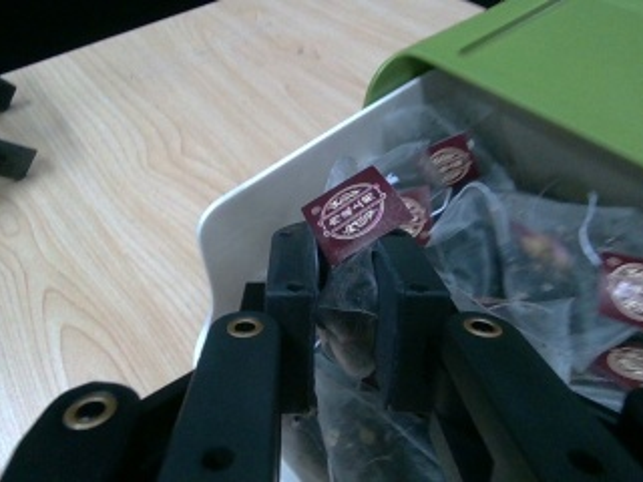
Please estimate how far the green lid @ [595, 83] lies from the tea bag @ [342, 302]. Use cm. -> The distance from the green lid @ [595, 83] to the tea bag @ [342, 302] is 12.1 cm.
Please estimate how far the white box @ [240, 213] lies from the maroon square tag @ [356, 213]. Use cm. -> The distance from the white box @ [240, 213] to the maroon square tag @ [356, 213] is 4.8 cm.
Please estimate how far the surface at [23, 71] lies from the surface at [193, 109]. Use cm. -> The distance from the surface at [23, 71] to the surface at [193, 109] is 17.4 cm.
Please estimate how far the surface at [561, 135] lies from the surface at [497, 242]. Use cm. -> The distance from the surface at [561, 135] to the surface at [497, 242] is 5.2 cm.
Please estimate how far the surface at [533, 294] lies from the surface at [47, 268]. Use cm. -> The distance from the surface at [533, 294] to the surface at [47, 268] is 24.6 cm.
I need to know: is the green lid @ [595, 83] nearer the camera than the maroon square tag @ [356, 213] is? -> no
